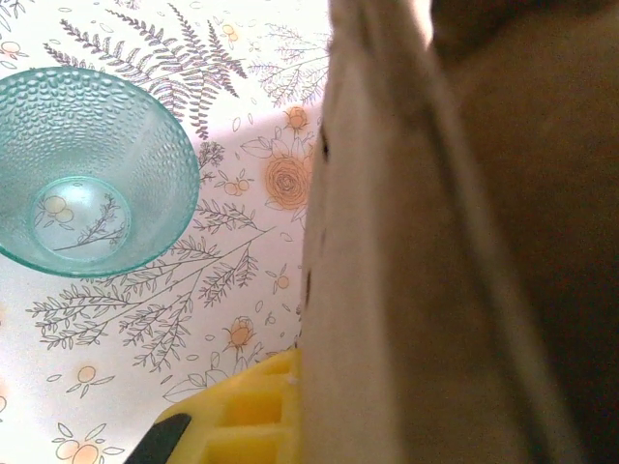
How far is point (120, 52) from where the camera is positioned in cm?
24.0

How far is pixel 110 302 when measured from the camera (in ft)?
0.705

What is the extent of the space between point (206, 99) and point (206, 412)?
0.808 ft

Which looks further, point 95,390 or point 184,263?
point 184,263

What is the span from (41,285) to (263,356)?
5.49 inches

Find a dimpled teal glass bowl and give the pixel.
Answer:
[87,174]

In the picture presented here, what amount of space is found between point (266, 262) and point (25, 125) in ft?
0.531

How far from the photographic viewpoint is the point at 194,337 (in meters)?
0.238

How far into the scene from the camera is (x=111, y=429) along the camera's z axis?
0.674ft

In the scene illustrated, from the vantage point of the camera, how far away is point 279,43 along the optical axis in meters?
0.312

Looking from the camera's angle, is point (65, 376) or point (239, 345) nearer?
point (65, 376)

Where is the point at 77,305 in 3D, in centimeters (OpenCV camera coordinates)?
(-13.0, 4.0, 20.6)

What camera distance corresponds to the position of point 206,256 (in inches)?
9.84

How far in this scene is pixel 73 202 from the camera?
8.30 inches

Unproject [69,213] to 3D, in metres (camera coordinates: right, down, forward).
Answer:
(-0.136, -0.011, 0.209)

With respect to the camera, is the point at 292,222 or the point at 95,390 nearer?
the point at 95,390

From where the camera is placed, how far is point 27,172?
7.05 inches

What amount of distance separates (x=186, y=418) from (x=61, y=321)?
0.180 m
